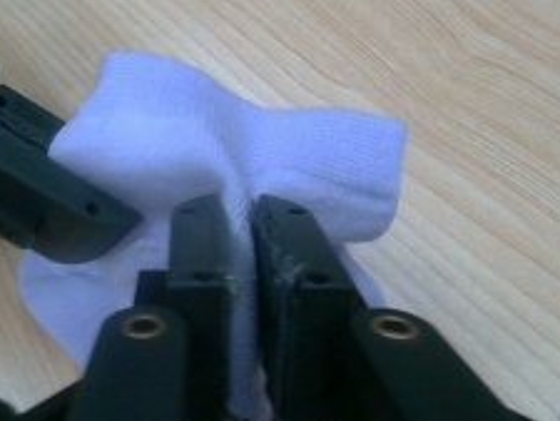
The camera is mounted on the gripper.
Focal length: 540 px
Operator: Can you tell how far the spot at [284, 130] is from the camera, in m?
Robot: Close to 0.105 m.
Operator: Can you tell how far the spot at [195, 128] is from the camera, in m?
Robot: Close to 0.097 m.
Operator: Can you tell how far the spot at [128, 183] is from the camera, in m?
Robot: Close to 0.094 m.
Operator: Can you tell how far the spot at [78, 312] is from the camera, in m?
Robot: Close to 0.149 m.
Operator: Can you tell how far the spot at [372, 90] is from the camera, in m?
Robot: Close to 0.213 m.
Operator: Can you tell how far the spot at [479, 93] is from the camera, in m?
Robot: Close to 0.216 m.
